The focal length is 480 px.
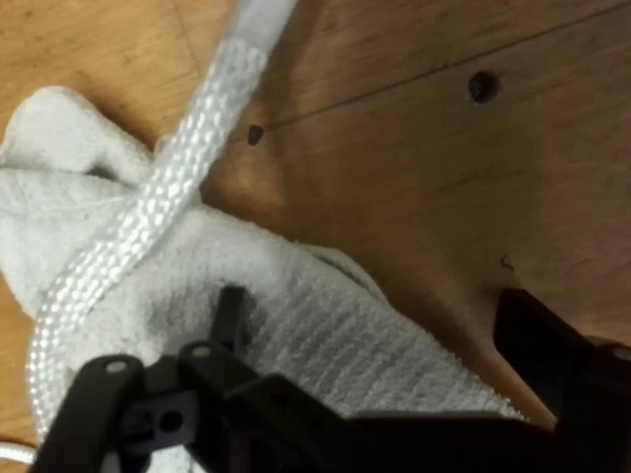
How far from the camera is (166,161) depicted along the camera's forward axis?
14.4 cm

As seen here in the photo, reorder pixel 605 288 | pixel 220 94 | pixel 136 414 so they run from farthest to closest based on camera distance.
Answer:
1. pixel 605 288
2. pixel 220 94
3. pixel 136 414

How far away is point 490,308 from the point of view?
0.167 meters

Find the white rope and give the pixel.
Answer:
(174,177)

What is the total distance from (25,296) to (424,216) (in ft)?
0.456

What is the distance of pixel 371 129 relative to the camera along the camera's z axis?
0.152 m

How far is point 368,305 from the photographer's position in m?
0.150

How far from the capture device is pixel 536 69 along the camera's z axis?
14.2 centimetres

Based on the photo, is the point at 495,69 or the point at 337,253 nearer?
the point at 495,69

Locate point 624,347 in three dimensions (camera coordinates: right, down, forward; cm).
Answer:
(7.4, 2.7, 12.2)

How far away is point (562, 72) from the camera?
142 mm

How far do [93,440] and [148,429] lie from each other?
2.7cm

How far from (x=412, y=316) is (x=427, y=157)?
5.6 cm

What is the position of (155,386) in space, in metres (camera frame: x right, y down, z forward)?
(-0.037, 0.035, 0.109)

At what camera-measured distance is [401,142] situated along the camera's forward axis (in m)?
0.153

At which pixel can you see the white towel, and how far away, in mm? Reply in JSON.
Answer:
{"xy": [305, 315], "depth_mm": 147}

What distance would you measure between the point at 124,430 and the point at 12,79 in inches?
5.11

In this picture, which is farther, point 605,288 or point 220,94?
point 605,288

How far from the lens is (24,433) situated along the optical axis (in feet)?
0.683
